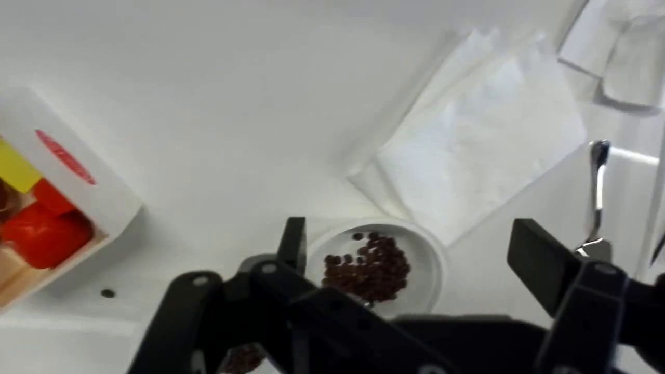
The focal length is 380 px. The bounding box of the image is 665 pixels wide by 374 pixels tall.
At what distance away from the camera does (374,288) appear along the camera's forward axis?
404 millimetres

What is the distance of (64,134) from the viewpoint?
1.013 feet

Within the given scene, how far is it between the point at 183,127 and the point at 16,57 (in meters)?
0.13

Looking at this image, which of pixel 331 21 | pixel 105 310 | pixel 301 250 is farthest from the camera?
pixel 105 310

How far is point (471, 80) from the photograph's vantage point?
0.35 m

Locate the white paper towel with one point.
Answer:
(483, 140)

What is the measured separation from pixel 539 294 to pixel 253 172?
269 mm

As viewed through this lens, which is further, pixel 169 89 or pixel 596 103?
pixel 596 103

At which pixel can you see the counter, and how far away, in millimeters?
(233, 104), 328 millimeters

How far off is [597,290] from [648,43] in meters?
0.36

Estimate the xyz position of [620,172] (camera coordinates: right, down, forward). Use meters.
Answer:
(0.301, -0.017, 0.404)

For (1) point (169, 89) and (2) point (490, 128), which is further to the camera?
(2) point (490, 128)

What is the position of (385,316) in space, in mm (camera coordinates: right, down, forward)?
(54, 138, 412)

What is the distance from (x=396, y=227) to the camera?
1.191 ft

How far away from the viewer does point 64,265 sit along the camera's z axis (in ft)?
1.00

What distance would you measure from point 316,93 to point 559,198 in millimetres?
283

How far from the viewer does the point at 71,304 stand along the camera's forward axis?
1.252 ft

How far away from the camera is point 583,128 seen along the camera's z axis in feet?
1.22

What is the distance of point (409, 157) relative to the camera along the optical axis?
36.8cm
